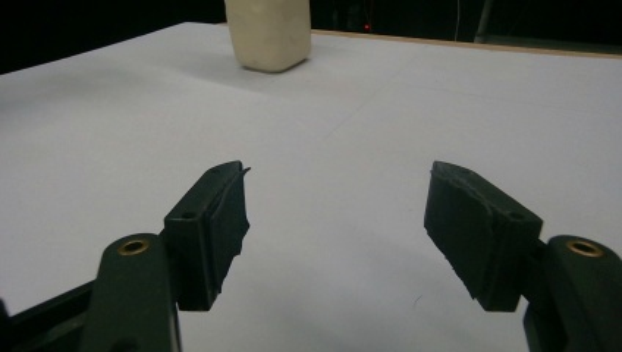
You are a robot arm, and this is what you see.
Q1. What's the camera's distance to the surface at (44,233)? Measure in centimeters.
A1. 19.1

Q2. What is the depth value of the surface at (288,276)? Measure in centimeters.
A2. 15.6

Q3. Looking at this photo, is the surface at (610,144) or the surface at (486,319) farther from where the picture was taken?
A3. surface at (610,144)

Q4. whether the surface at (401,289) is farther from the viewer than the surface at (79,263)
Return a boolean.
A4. false

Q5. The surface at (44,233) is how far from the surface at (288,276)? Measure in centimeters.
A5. 15.4

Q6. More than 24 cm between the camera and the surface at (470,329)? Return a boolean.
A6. false

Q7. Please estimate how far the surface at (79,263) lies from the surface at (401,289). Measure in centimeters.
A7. 16.8

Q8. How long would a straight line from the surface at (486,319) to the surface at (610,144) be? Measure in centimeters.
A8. 18.4

